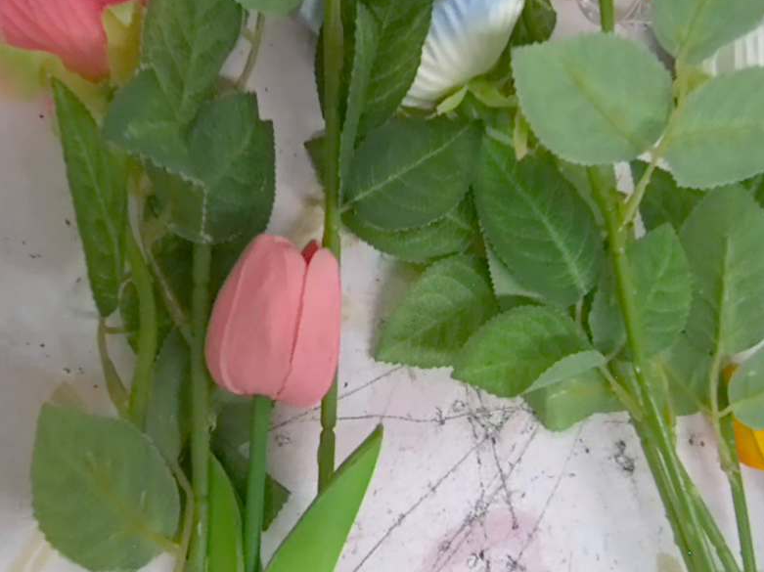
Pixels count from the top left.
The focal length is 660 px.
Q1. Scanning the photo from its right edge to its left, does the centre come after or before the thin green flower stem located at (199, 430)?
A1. before

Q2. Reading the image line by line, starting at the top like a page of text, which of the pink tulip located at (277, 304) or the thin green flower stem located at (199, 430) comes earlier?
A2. the pink tulip

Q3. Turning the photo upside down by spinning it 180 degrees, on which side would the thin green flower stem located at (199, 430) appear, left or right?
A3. right

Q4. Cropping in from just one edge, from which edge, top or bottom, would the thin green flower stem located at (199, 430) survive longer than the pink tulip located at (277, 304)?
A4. top

